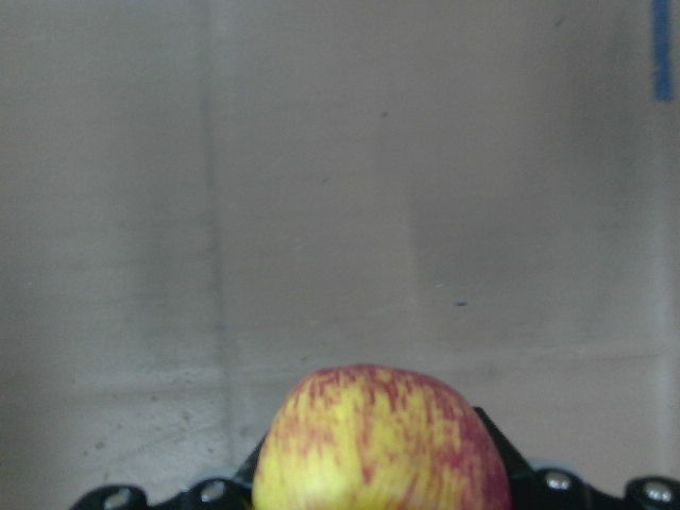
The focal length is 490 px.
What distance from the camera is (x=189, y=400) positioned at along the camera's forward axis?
27.2 cm

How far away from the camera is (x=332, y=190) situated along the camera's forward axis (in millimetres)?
267

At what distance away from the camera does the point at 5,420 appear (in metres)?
0.273

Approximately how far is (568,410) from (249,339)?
0.181 meters

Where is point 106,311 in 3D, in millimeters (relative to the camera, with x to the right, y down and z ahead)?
(-132, 33, 270)

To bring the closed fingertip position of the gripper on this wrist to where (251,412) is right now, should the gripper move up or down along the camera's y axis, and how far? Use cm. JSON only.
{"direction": "down", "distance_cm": 2.9}

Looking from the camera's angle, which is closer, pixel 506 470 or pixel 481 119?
pixel 506 470

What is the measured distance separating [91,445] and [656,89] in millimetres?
366

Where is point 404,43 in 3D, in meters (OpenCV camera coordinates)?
(0.031, -0.112, 0.263)

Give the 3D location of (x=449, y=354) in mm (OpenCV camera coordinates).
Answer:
(57, 57, 270)

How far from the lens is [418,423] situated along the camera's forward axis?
0.382 ft

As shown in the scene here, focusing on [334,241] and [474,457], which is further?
[334,241]

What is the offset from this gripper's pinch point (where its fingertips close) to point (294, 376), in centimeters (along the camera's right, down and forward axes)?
(-3.9, 0.9, 11.1)

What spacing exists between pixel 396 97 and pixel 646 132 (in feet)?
0.448

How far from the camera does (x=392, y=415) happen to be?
4.62 inches

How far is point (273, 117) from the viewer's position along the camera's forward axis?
0.871 feet

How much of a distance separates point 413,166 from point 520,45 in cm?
8.6

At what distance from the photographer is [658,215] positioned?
0.266m

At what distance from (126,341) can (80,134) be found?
11.6cm

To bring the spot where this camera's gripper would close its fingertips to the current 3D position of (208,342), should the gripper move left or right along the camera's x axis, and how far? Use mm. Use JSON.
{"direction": "left", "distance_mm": 87}

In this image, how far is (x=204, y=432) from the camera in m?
0.273

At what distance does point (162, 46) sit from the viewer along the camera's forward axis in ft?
0.866

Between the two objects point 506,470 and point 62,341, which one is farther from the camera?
point 62,341

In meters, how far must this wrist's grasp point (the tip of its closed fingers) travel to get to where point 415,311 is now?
0.116

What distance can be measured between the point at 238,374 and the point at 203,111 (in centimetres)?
14.5
